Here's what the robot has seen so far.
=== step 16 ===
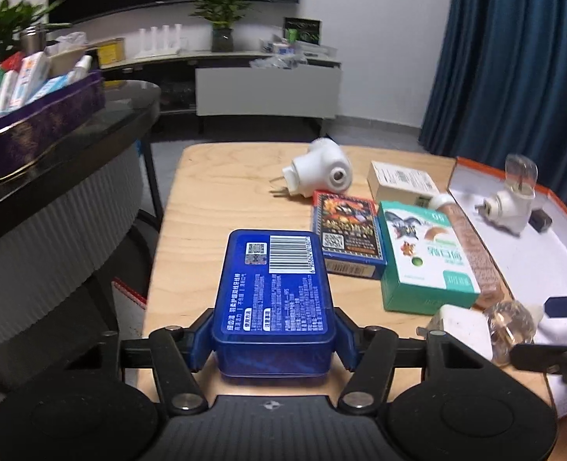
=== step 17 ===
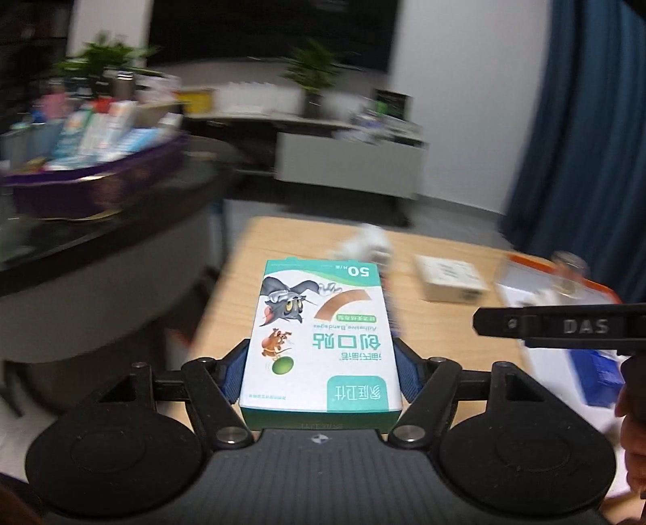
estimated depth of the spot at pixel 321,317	5.7 inches
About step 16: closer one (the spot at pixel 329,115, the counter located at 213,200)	the counter located at 213,200
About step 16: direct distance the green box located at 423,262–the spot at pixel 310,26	60.6 inches
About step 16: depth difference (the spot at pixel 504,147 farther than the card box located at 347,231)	32.6 inches
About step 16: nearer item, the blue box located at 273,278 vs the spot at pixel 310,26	the blue box located at 273,278
